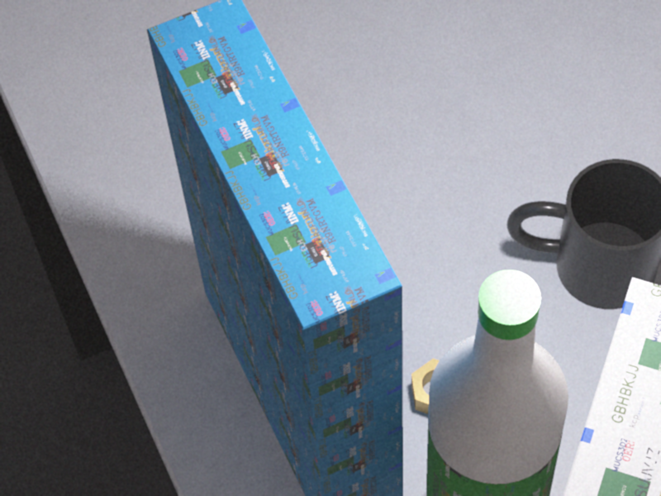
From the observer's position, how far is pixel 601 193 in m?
1.15

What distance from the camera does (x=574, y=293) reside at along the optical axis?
116.1 cm

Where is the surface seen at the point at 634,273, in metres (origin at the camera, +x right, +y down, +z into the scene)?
(0.200, 0.017, 1.118)

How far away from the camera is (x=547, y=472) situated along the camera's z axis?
3.160ft

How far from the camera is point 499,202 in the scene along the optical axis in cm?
120.4

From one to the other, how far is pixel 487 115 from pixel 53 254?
0.80 m

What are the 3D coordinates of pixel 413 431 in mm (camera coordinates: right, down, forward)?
(55, 121, 1121)

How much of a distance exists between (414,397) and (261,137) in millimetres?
308

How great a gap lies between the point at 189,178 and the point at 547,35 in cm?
38.8

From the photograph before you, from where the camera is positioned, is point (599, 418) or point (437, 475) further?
point (437, 475)

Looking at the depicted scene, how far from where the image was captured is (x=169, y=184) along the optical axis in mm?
1222

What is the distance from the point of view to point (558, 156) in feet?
4.00

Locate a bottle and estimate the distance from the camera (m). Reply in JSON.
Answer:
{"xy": [496, 401], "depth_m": 0.886}

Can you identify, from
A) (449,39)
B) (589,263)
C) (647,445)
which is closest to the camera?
(647,445)

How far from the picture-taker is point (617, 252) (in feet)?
3.58

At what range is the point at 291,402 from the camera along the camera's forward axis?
38.33 inches

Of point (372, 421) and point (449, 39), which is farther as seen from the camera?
point (449, 39)

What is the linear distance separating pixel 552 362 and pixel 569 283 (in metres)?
0.24
